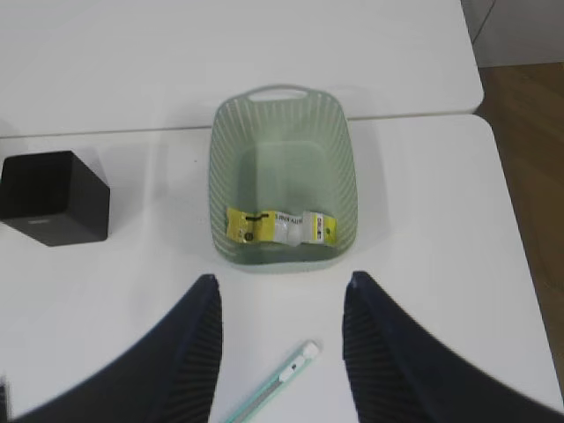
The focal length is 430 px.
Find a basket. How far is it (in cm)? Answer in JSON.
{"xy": [280, 152], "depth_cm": 56.7}
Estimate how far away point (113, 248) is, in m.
0.527
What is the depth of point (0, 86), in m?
0.633
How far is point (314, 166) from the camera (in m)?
0.557
